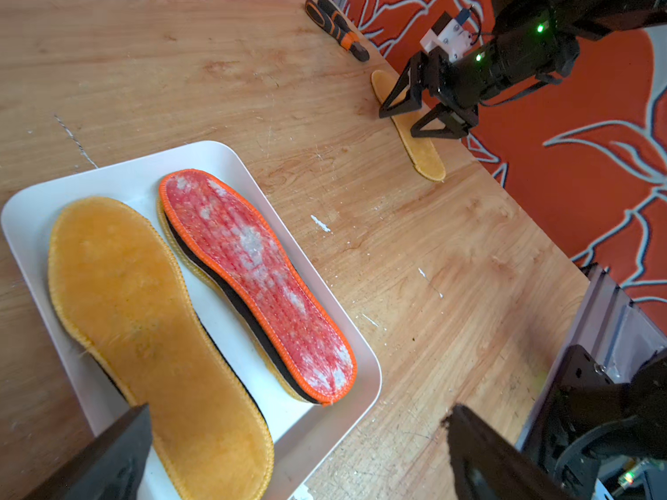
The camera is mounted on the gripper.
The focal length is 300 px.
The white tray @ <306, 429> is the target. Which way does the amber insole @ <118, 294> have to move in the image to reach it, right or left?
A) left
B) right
B
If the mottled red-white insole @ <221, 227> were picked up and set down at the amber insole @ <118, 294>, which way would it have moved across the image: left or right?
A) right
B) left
B
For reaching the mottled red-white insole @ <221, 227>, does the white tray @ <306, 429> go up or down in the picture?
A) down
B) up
B
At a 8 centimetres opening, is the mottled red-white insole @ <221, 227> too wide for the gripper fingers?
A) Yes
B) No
B
